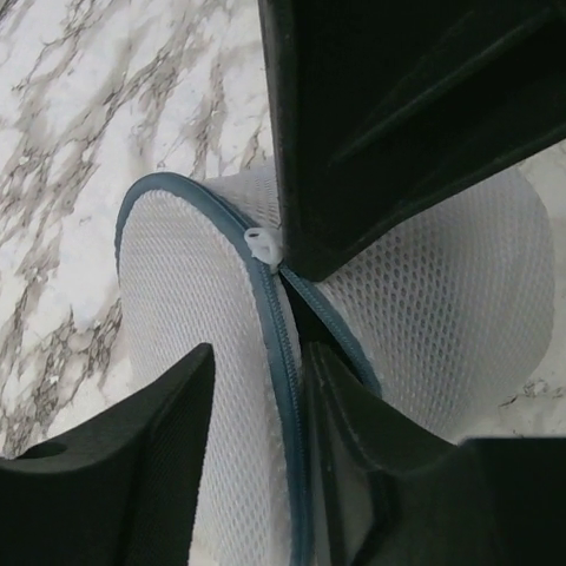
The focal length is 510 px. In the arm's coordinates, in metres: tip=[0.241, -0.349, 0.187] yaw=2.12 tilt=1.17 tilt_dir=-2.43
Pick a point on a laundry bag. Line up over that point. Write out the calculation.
Laundry bag: pixel (433, 309)
Spot straight below the gripper: (257, 353)
Offset right in the image ≈ 0.049 m
Offset up in the image ≈ 0.013 m
Image right, in the arm's axes = (cos(yaw), sin(yaw)) = (cos(2.12), sin(2.12)) = (-0.522, 0.853)
Image up, in the arm's axes = (-sin(yaw), cos(yaw)) = (-0.853, -0.522)
Move = offset right × image right + offset up × image up = 0.049 × (-0.522, 0.853) + 0.013 × (-0.853, -0.522) = (-0.037, 0.035) m
Goal = tip + move = (0.241, -0.349) + (-0.037, 0.035) = (0.204, -0.314) m
Distance to move = √((-0.037)² + 0.035²) = 0.051 m
Already lined up (within 0.02 m)? 0.051 ≥ 0.02, so no
